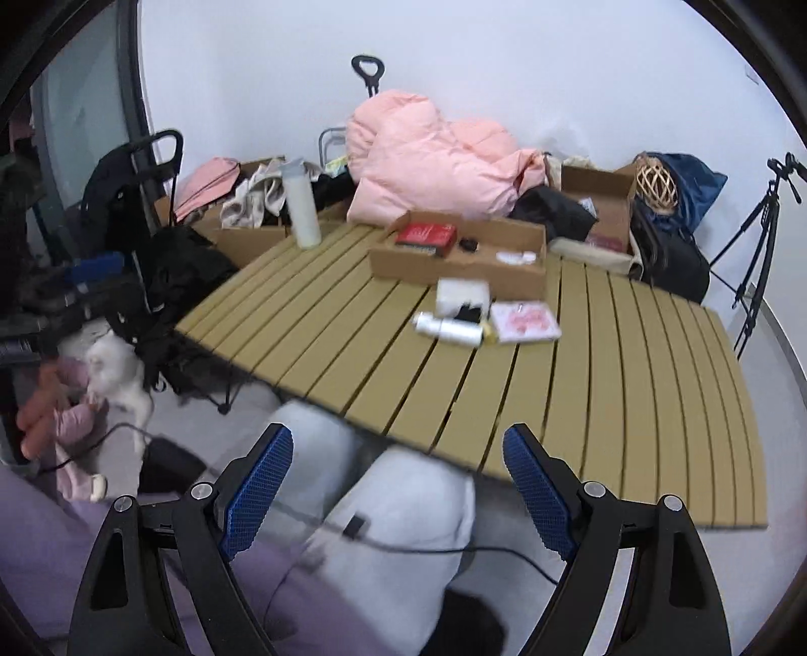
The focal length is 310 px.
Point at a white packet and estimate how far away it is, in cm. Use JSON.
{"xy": [463, 293], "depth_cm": 46.8}
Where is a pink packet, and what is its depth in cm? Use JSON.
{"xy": [525, 322], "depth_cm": 44.4}
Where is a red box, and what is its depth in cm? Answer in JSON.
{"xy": [426, 236], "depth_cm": 61.8}
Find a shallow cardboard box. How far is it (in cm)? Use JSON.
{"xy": [505, 278], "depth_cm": 47.5}
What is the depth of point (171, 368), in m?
0.810
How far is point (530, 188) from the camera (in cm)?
62.2
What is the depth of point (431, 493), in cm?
29.4
